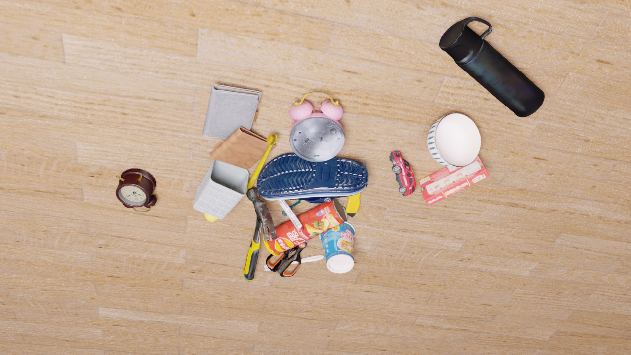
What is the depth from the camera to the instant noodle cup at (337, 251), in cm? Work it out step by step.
Edge pixels: (343, 223), (343, 273)
Real span across the line of sight ≈ 13.0 cm
Span in the image = 273 - 223 = 50 px
Focal length ≈ 450 px
Depth = focal length × real span / span in the image = 450 × 13.0 / 50 = 117.0 cm
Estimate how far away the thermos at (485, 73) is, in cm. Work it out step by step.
Edge pixels: (453, 24), (539, 107)
Real span across the line of sight ≈ 23.4 cm
Span in the image = √((539 - 453)² + (107 - 24)²) = 120 px
Depth = focal length × real span / span in the image = 450 × 23.4 / 120 = 87.8 cm
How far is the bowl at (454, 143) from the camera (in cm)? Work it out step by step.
Edge pixels: (454, 113), (454, 167)
Real span across the line of sight ≈ 11.7 cm
Span in the image = 167 - 113 = 54 px
Depth = focal length × real span / span in the image = 450 × 11.7 / 54 = 97.5 cm
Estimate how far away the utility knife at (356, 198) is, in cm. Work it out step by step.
Edge pixels: (363, 162), (350, 216)
Real span across the line of sight ≈ 13.8 cm
Span in the image = √((363 - 350)² + (216 - 162)²) = 56 px
Depth = focal length × real span / span in the image = 450 × 13.8 / 56 = 110.9 cm
